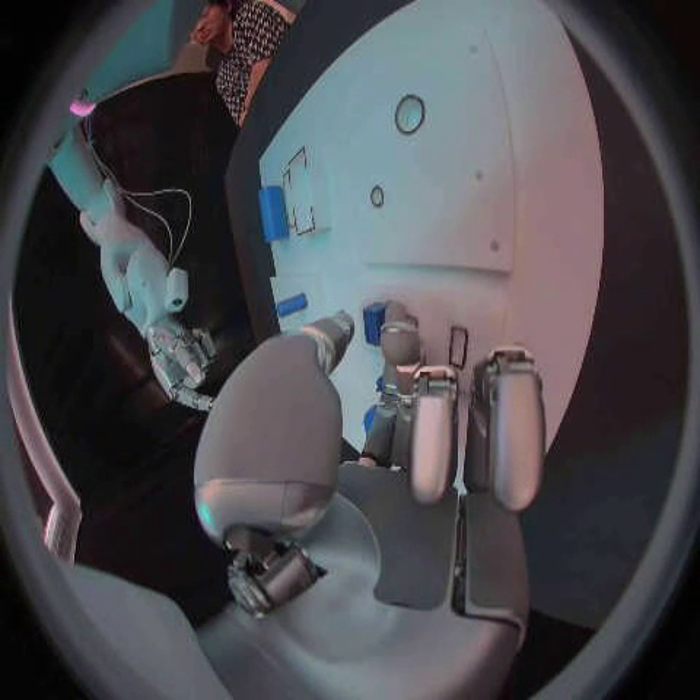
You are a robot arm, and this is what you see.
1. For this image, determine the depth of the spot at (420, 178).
9.9 centimeters
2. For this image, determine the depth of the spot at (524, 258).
7.7 centimeters
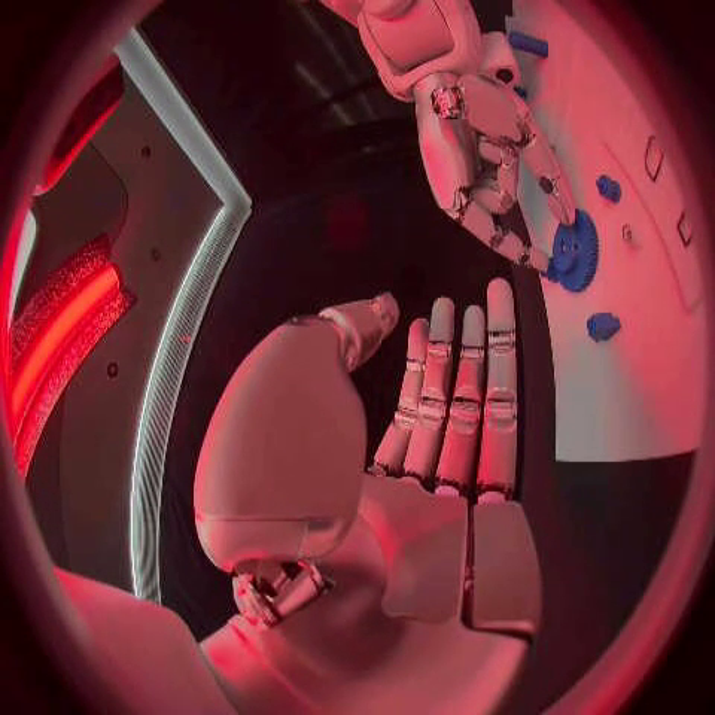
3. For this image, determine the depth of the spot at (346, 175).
104.5 centimeters
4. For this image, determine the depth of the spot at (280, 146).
101.9 centimeters
